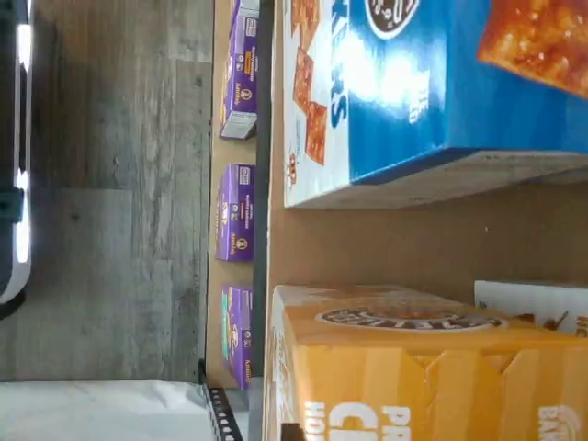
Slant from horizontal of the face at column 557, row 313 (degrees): 89 deg
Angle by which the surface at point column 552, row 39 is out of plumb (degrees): 84 deg
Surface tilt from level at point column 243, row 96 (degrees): 4 deg
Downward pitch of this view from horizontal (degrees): 78 deg
